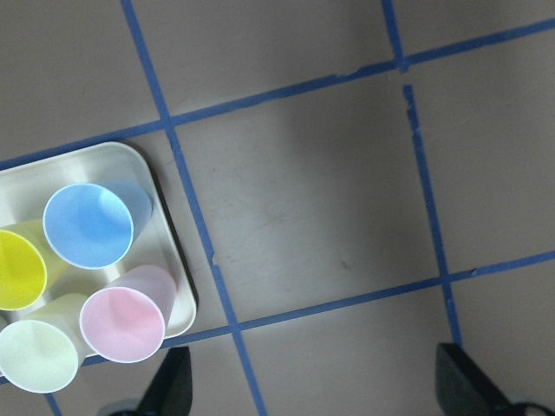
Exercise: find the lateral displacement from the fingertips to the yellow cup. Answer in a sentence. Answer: The horizontal offset in the image from the tool tip to the yellow cup is 23.7 centimetres left.
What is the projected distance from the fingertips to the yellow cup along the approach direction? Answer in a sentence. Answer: Moving straight along its axis, the tool tip reaches the level of the yellow cup after 19.7 centimetres.
